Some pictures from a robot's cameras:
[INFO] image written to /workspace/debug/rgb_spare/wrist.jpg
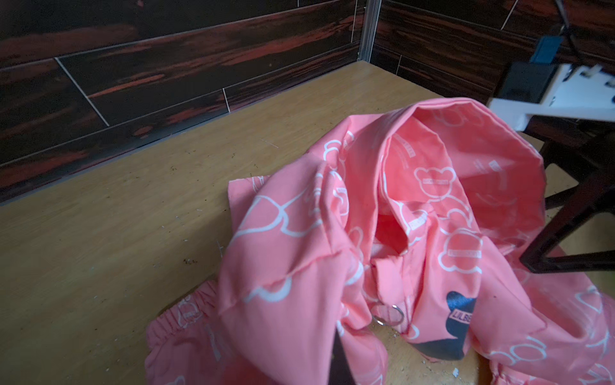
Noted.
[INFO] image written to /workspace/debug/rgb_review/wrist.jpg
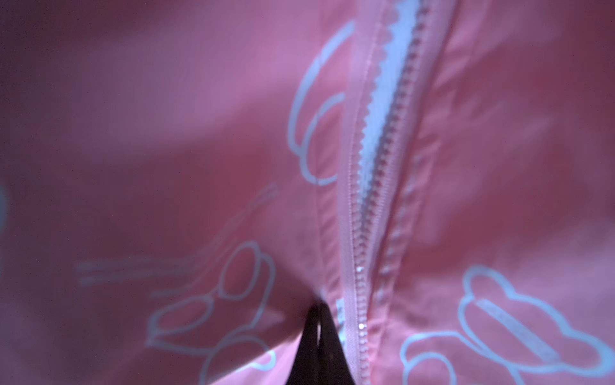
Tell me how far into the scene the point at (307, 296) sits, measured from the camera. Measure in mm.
92 mm
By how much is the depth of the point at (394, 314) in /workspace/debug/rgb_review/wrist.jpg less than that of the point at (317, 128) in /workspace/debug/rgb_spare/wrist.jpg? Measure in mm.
373 mm
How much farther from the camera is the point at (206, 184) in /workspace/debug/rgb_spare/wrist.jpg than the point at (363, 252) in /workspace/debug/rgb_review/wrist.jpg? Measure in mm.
267 mm
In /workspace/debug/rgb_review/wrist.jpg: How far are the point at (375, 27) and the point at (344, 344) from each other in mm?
118 mm
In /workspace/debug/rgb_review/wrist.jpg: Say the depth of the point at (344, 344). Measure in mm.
102 mm
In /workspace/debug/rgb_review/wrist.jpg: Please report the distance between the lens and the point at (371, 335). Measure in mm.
107 mm
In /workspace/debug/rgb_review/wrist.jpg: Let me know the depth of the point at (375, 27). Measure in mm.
60 mm
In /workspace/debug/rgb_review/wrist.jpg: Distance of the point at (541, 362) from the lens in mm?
80 mm
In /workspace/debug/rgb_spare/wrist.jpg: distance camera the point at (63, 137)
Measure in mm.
354 mm
